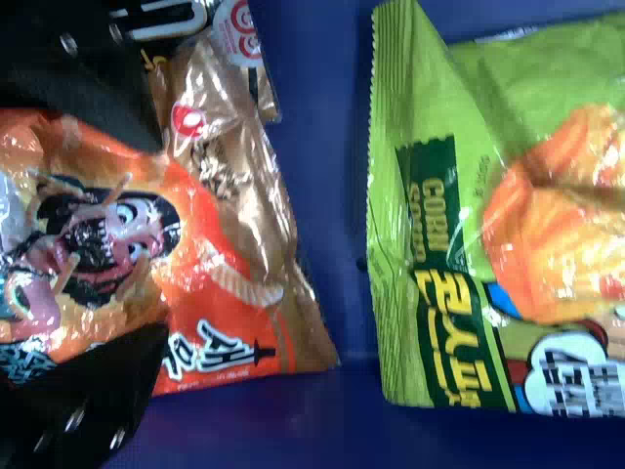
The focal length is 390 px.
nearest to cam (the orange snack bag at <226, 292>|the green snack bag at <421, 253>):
The green snack bag.
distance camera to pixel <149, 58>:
0.140 metres.
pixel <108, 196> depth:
0.158 metres.
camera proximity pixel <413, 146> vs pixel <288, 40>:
Pixel <413, 146>.
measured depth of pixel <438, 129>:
0.127 metres.
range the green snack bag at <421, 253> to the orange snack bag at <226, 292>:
0.088 metres.
